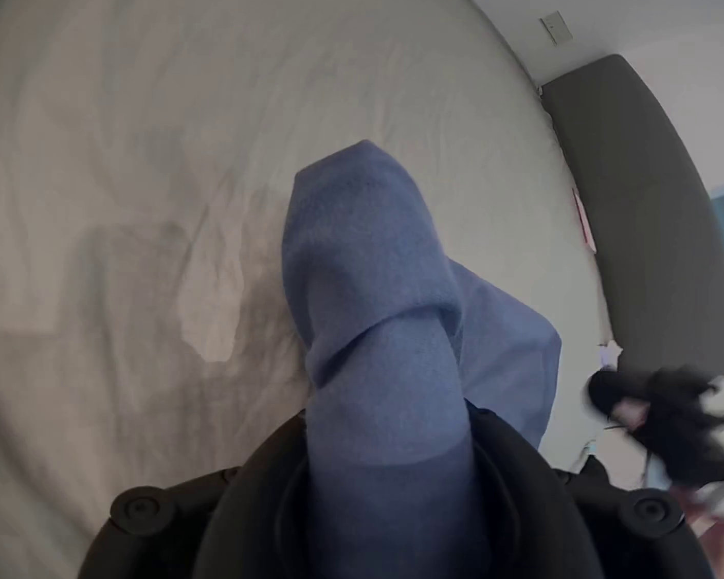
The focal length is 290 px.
* **the spot at <455, 525> depth (from camera):** 5.7 cm
* **foreground pick, the spot at <587, 333> vs the spot at <562, 293>:** the spot at <562, 293>
* **the spot at <256, 34> distance to camera:** 12.7 cm
* **depth reading for the spot at <232, 124>:** 11.6 cm
* **the spot at <636, 324> distance to camera:** 64.2 cm
